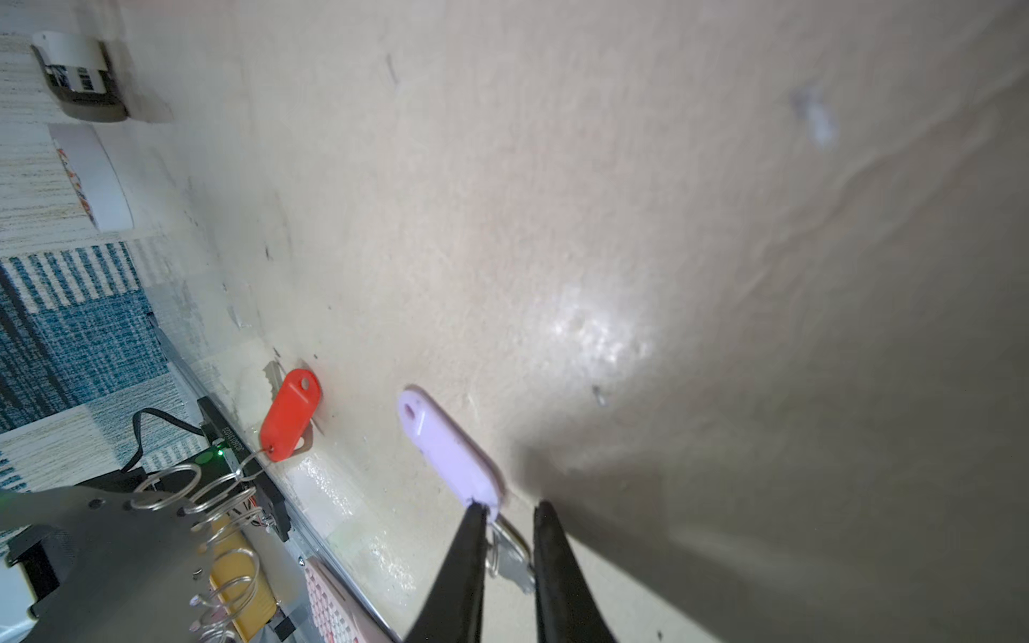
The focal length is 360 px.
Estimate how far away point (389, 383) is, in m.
0.132
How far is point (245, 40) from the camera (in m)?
0.115
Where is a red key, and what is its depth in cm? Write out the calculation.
Location: (298, 398)
Endpoints: (271, 406), (307, 424)
Size in the image = sqrt((307 - 271)^2 + (424 - 406)^2) = 40 px
Actual size ≈ 2.2 cm
Distance = focal length * actual size / size in the image = 360 * 2.2 / 40 = 19.8 cm
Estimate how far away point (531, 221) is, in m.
0.072
